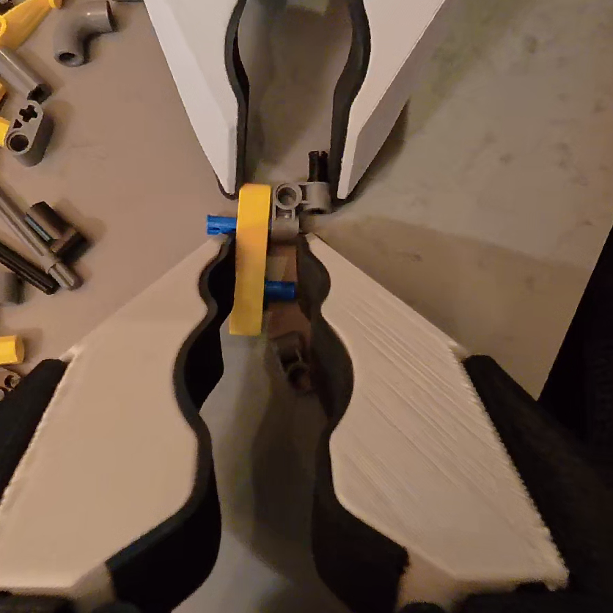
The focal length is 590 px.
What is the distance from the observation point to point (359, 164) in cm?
14.7

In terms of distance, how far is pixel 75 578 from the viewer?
0.062 metres

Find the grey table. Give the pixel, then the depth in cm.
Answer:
[520,51], 17.1 cm

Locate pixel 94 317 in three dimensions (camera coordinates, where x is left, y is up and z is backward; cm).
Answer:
(5.5, -0.3, -15.0)

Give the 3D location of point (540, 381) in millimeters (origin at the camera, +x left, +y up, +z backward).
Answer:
(-59, -19, -156)

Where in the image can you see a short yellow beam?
(248, 265)

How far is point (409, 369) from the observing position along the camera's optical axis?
9.4 cm

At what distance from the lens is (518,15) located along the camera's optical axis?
0.566 ft

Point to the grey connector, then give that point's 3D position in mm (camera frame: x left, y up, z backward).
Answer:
(300, 202), at (2, 27, -154)

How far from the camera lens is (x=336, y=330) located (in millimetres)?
102

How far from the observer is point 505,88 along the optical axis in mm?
168

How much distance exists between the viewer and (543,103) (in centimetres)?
16.8

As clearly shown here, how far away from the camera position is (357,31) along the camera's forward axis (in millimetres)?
132
